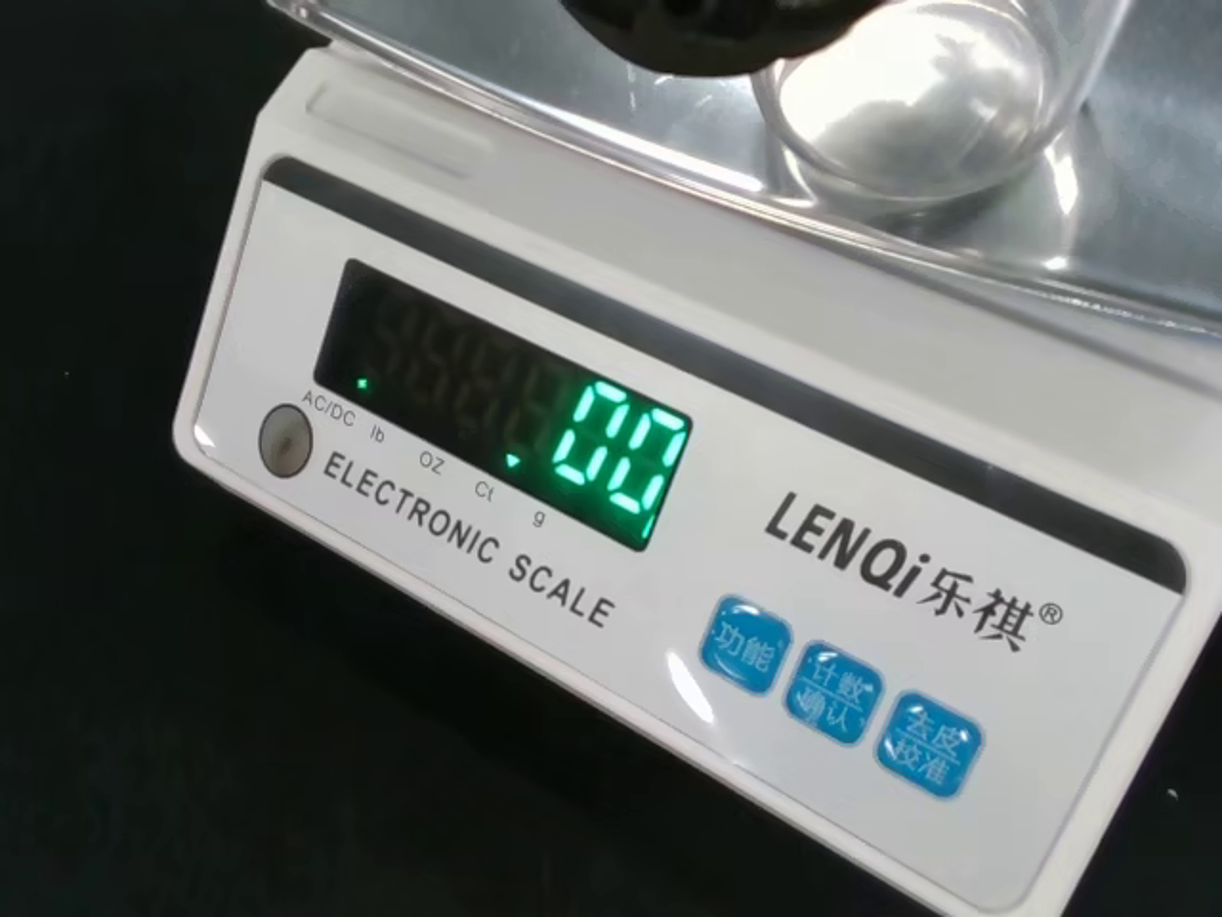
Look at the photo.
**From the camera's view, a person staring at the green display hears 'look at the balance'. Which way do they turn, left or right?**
right

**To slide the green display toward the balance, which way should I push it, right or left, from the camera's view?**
right

